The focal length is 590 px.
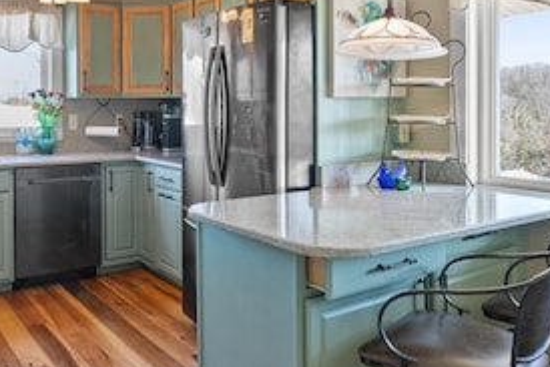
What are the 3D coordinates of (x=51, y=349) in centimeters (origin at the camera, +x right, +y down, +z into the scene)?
(-119, 87, 319)

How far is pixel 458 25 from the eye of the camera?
2927 millimetres

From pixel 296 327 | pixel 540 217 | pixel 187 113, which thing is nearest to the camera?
pixel 296 327

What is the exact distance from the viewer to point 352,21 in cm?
303

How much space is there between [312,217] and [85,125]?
329cm

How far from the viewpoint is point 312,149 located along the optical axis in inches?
119

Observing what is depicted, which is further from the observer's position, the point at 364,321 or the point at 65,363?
the point at 65,363

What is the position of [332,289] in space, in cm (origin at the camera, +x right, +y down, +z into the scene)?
(17, 32, 187)

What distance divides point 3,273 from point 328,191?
2480mm

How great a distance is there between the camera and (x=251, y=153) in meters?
3.04

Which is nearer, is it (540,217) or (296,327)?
(296,327)

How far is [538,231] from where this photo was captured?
271cm

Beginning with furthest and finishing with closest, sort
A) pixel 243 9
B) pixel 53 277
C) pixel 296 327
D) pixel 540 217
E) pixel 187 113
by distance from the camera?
pixel 53 277 > pixel 187 113 > pixel 243 9 > pixel 540 217 > pixel 296 327

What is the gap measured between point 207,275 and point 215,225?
27cm

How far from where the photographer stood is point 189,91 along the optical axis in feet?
11.4

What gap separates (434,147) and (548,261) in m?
0.78

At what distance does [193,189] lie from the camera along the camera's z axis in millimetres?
3535

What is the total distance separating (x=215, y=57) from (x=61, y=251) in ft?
6.51

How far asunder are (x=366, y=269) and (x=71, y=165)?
9.53 ft

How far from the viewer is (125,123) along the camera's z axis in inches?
200

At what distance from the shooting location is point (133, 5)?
15.2ft

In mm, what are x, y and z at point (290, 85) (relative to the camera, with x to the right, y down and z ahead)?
(69, -494, 2902)

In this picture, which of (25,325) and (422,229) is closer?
(422,229)
